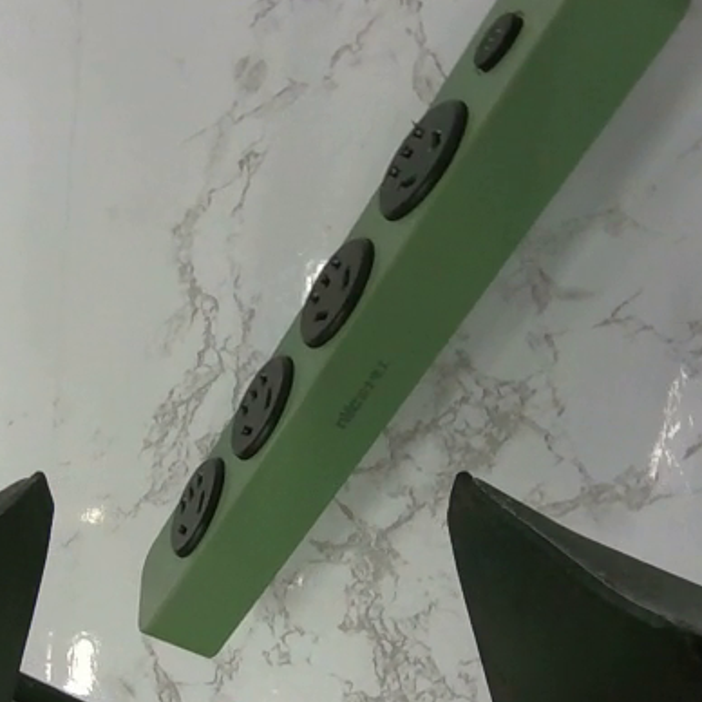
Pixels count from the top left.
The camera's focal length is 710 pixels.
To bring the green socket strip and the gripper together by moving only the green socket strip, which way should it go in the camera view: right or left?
Left.
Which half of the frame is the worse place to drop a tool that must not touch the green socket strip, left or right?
Right.
